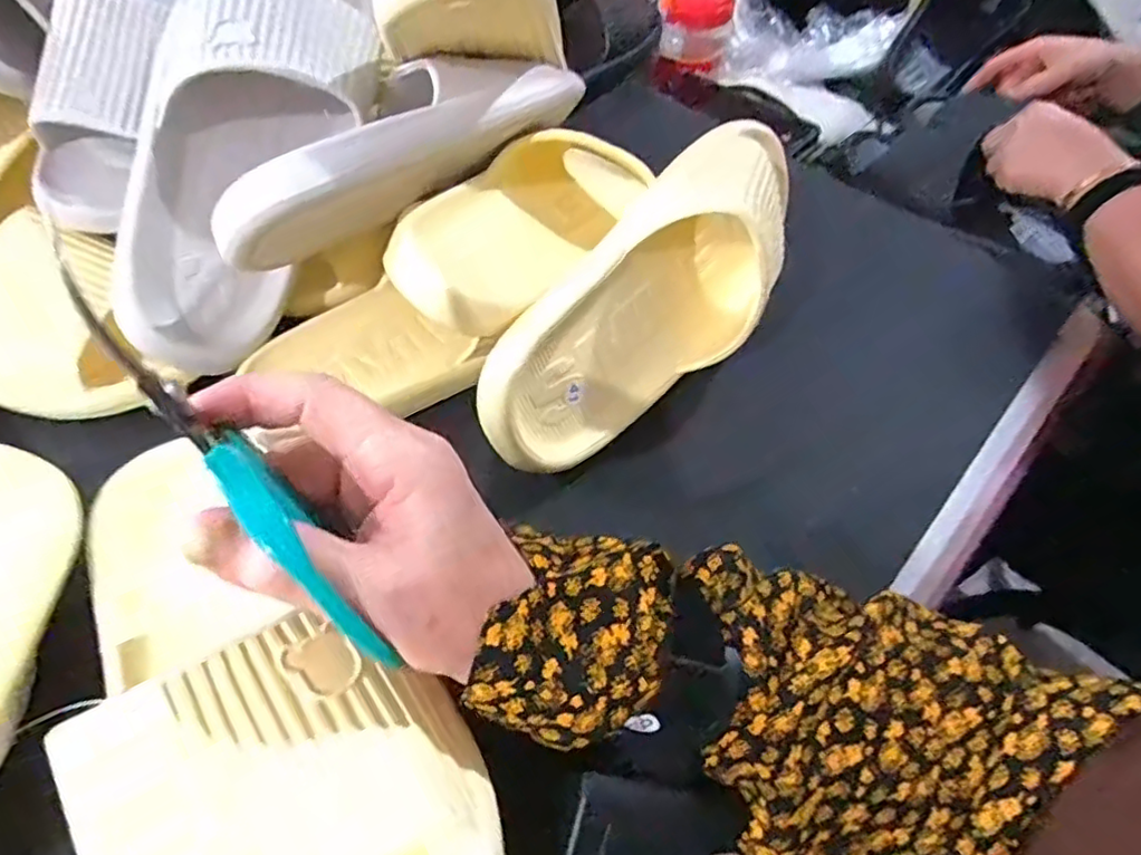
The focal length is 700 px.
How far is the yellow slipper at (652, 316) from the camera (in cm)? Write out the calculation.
Opposite edges: (787, 163), (499, 456)
Physical size parallel to the image plane: about 22.8 cm
Apparent size = sqrt((787 - 499)^2 + (456 - 163)^2) = 411 px
Depth = focal length * physical size / apparent size = 700 * 22.8 / 411 = 38.8 cm
